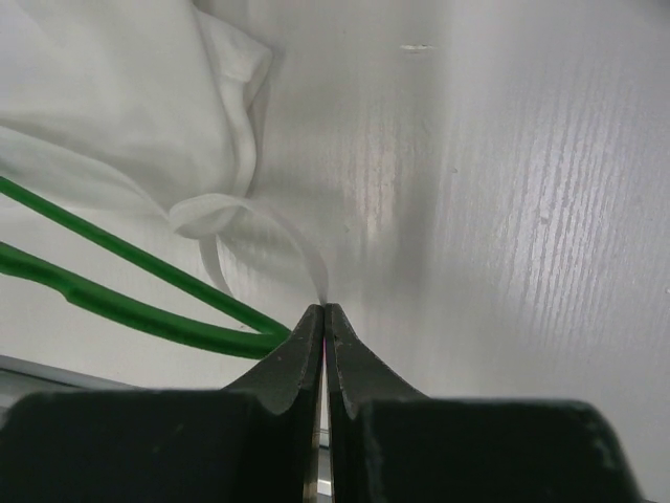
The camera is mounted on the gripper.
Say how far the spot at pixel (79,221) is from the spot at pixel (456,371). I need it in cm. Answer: 19.6 centimetres
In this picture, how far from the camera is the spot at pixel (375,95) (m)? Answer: 0.159 metres
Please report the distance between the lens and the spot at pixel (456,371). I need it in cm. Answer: 17.9 centimetres
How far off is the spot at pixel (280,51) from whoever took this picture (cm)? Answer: 16.5 centimetres
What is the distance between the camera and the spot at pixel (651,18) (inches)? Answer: 5.1 inches
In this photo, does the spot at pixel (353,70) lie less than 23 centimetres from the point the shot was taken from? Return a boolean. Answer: true
